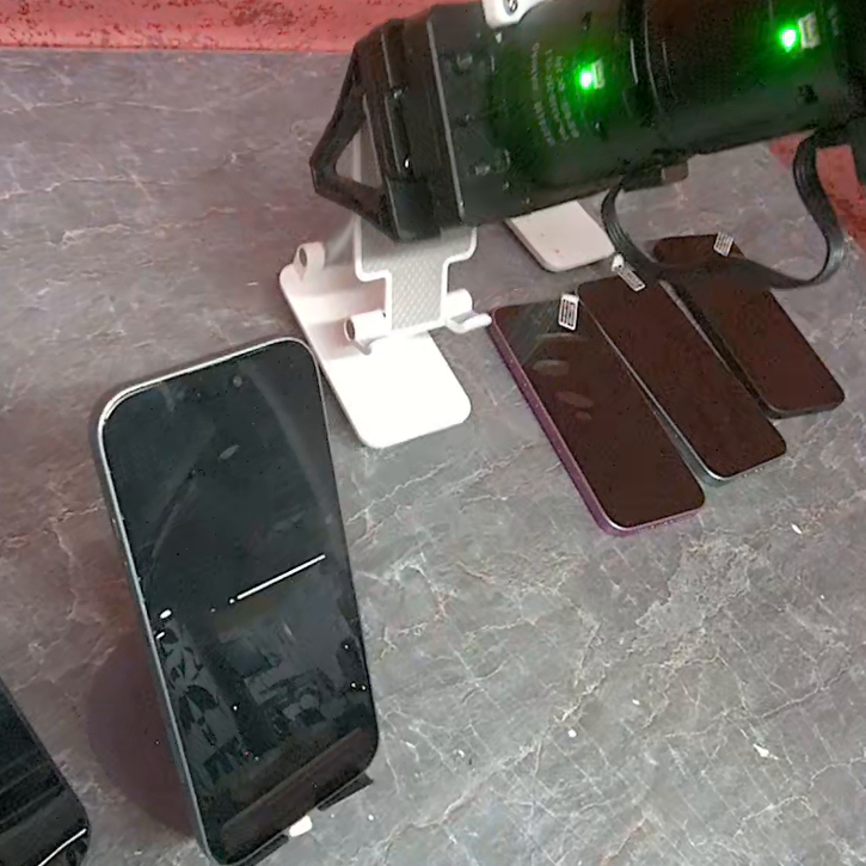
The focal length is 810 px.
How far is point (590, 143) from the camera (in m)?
0.244
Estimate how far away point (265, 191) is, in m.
0.498
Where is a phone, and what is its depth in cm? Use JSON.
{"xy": [240, 601], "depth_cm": 23.8}
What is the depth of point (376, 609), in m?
0.356
